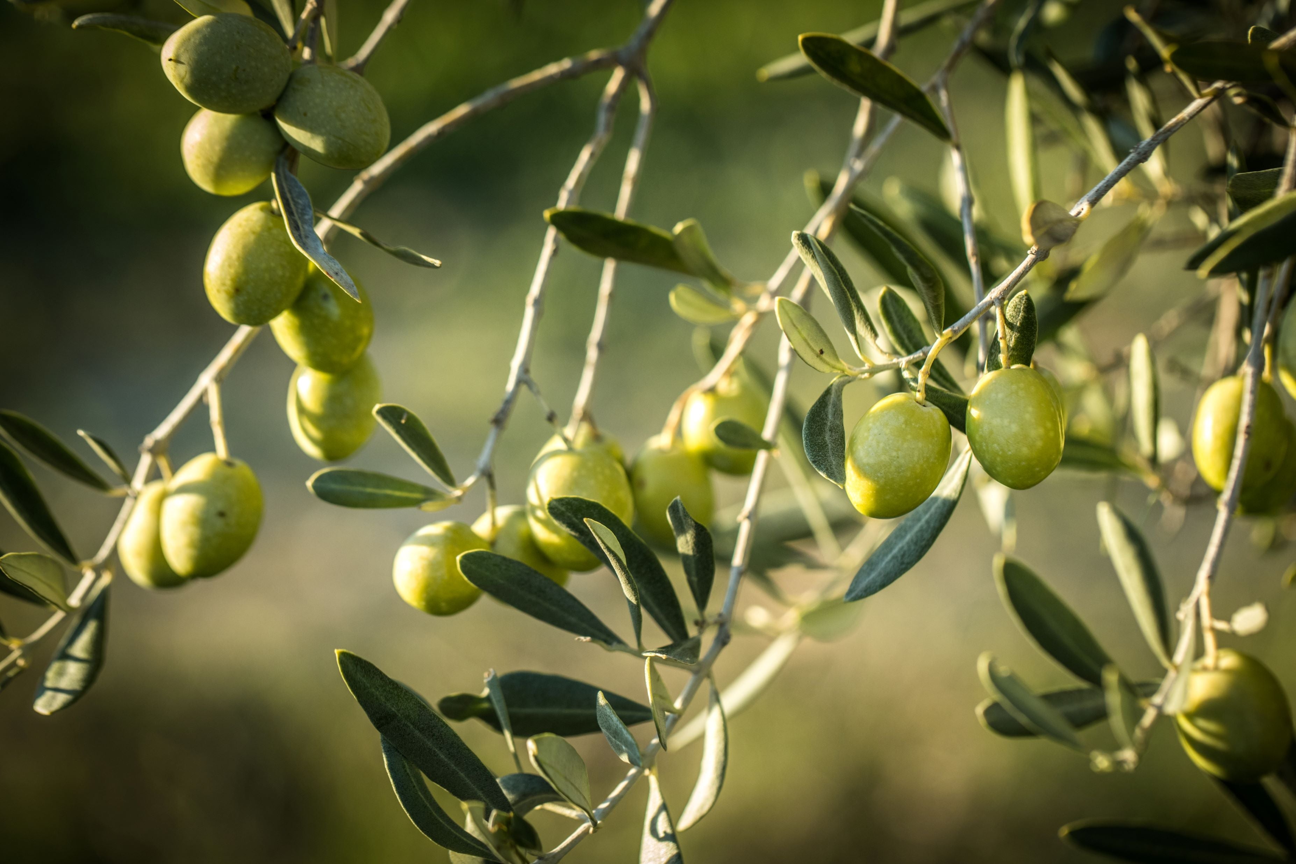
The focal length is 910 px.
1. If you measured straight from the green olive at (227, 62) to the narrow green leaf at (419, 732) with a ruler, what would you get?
13.2 cm
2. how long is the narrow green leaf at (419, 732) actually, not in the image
4.7 cm
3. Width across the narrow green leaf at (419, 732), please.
1.0 cm
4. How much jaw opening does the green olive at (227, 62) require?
1.8 cm
